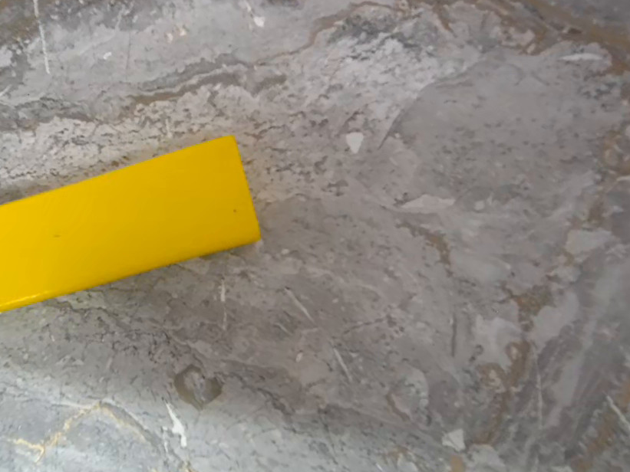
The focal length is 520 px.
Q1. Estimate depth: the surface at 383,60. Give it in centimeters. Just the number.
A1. 17.6

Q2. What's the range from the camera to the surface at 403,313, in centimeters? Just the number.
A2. 17.3

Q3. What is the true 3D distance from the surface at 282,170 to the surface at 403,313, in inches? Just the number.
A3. 2.1

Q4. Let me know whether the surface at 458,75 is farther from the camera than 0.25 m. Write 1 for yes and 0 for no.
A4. 0

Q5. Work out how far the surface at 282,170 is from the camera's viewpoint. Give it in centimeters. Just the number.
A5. 16.8

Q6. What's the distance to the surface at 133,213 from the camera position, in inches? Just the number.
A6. 5.7

